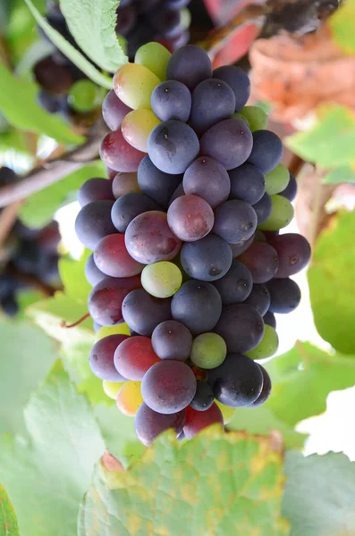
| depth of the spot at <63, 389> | 29 centimetres |
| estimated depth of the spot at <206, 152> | 25 centimetres |
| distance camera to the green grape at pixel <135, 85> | 26 centimetres |
